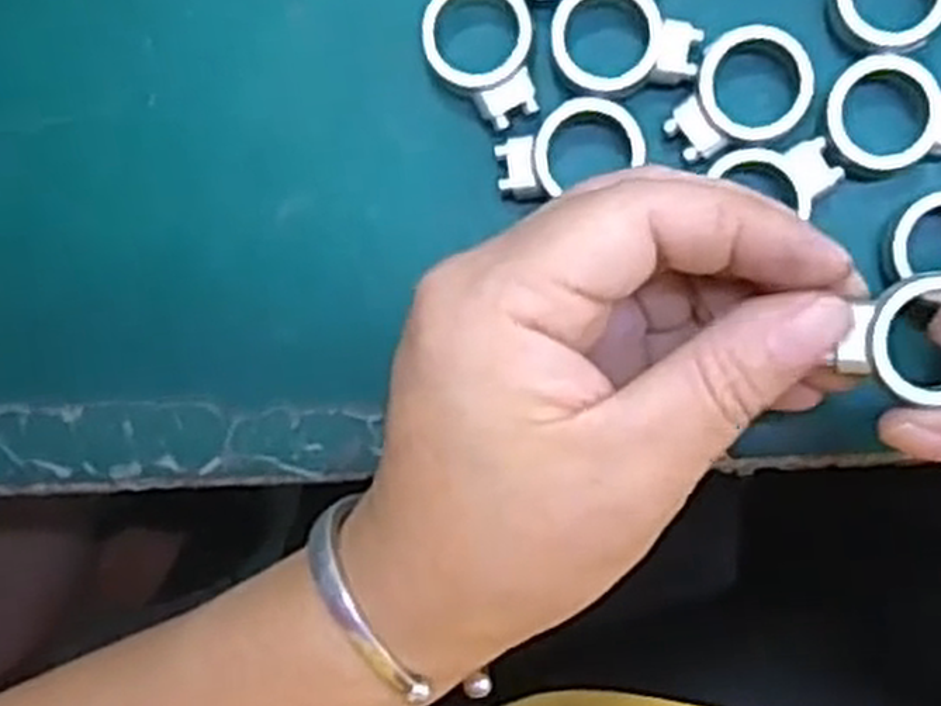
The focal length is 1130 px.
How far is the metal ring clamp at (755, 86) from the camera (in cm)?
25.8
